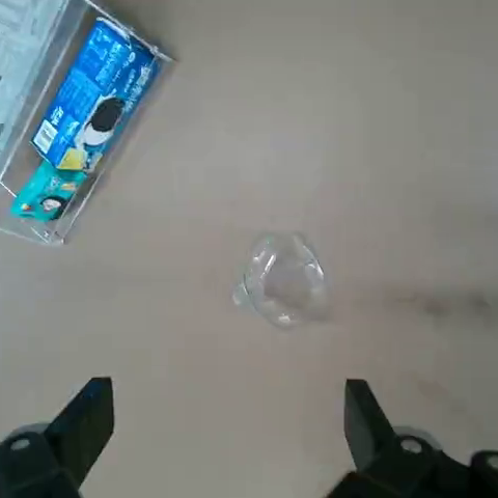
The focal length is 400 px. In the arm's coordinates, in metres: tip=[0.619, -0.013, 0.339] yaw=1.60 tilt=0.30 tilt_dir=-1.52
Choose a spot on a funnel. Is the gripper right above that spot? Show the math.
Funnel: pixel (282, 279)
Spot straight below the gripper: (334, 260)
Offset right in the image ≈ -0.064 m
Offset up in the image ≈ -0.027 m
Image right, in the arm's axes = (cos(yaw), sin(yaw)) = (cos(1.60), sin(1.60)) = (-0.029, 1.000)
Image up, in the arm's axes = (-sin(yaw), cos(yaw)) = (-1.000, -0.029)
Move = offset right × image right + offset up × image up = -0.064 × (-0.029, 1.000) + (-0.027) × (-1.000, -0.029) = (0.029, -0.063) m
New position = tip + move = (0.619, -0.013) + (0.029, -0.063) = (0.648, -0.076) m
Length of the move = √(0.029² + (-0.063)²) = 0.069 m
Lined up (within 0.02 m)? 0.069 ≥ 0.02, so no
